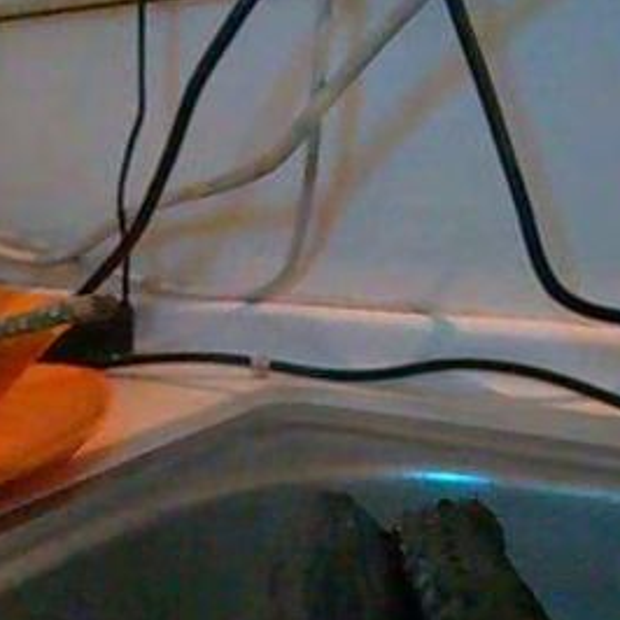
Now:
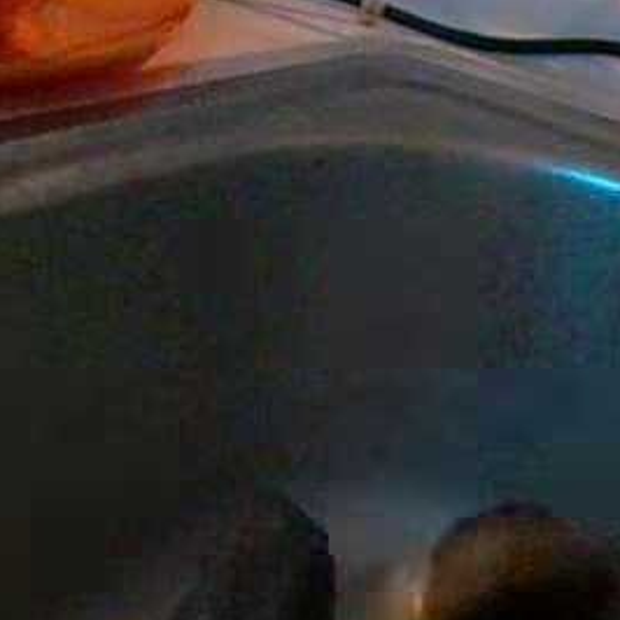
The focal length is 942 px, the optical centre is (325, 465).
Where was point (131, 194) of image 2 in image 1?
[77, 567]
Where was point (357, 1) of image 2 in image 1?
[247, 361]
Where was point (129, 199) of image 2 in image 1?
[75, 571]
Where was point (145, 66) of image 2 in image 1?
[78, 454]
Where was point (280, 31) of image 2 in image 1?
[188, 399]
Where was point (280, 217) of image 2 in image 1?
[206, 558]
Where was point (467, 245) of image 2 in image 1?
hidden
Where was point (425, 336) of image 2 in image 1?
out of view
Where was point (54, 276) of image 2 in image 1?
out of view
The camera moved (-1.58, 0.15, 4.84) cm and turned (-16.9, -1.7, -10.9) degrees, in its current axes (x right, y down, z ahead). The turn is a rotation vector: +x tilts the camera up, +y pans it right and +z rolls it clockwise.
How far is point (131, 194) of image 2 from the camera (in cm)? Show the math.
Same point in image 1: (77, 567)
Lens distortion: small
With the camera's turn undone = (77, 567) rotated by (16.9, 1.7, 10.9) degrees = (114, 241)
Parallax in y = 241 - 194 = 47 px
Pixels from centre = 241 - 465 = -224 px
Depth = (focal length * move down - pixels from centre * move ahead) / parallax = (942 * 0.15 - (-224) * 4.84) / 47 = (141.3 - (-1084.16)) / 47 = 1225.46 / 47 = 26.1 cm
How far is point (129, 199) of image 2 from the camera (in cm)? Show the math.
Same point in image 1: (75, 571)
Lens distortion: small
With the camera's turn undone = (75, 571) rotated by (16.9, 1.7, 10.9) degrees = (112, 245)
Parallax in y = 245 - 199 = 46 px
Pixels from centre = 245 - 465 = -220 px
Depth = (focal length * move down - pixels from centre * move ahead) / parallax = (942 * 0.15 - (-220) * 4.84) / 46 = (141.3 - (-1064.8)) / 46 = 1206.1 / 46 = 26.2 cm
